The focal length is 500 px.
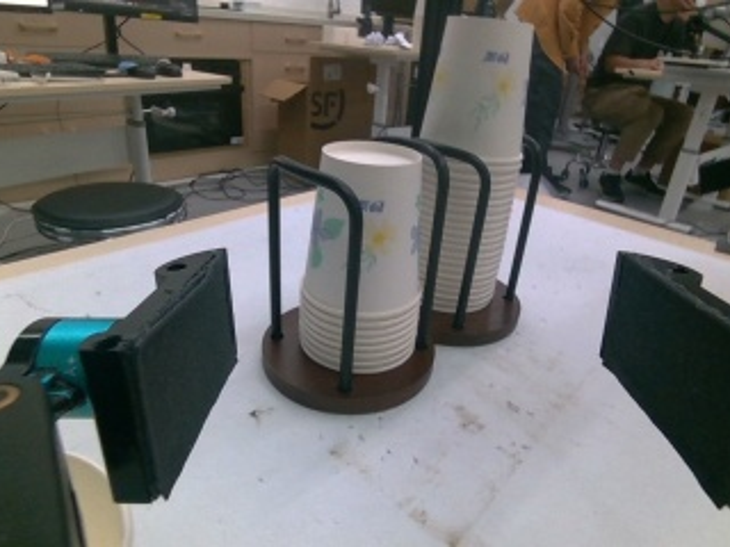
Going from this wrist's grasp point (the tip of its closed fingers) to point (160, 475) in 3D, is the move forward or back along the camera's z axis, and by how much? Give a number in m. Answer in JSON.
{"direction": "back", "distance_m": 0.041}

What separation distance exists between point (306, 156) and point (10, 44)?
1.312 meters

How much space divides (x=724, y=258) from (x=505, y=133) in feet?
1.396

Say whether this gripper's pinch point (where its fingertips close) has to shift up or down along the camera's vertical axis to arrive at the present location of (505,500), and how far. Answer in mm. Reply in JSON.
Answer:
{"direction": "down", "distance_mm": 97}

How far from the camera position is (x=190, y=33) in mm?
2381

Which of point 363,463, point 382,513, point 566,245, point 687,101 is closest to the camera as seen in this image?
point 382,513

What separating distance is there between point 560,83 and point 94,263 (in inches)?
103.77

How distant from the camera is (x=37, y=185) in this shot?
2136mm

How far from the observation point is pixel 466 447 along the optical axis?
25.4cm

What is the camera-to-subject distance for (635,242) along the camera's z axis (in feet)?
1.762

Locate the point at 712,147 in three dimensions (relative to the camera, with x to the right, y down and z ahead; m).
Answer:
(1.895, -0.690, 2.640)

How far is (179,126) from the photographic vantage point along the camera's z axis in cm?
258.9

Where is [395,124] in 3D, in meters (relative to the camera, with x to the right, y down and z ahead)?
(0.156, -0.752, 2.490)

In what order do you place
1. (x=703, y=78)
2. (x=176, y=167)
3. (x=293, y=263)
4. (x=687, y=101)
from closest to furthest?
1. (x=293, y=263)
2. (x=703, y=78)
3. (x=176, y=167)
4. (x=687, y=101)

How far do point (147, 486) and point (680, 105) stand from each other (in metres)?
3.423

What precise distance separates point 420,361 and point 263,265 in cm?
18.4

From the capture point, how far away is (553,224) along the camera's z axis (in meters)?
0.575

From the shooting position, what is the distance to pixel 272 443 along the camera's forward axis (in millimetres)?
248

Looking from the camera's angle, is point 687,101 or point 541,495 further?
point 687,101

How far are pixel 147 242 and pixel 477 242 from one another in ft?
1.003

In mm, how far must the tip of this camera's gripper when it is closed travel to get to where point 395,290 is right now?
154

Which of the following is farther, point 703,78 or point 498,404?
point 703,78

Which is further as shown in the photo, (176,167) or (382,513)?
(176,167)

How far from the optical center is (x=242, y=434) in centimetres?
25.3

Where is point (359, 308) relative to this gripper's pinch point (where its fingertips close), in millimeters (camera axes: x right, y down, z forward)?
(-15, 11, 151)

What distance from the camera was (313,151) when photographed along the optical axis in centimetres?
265.0

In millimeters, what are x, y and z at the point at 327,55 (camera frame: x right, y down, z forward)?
(-188, -1092, 2480)
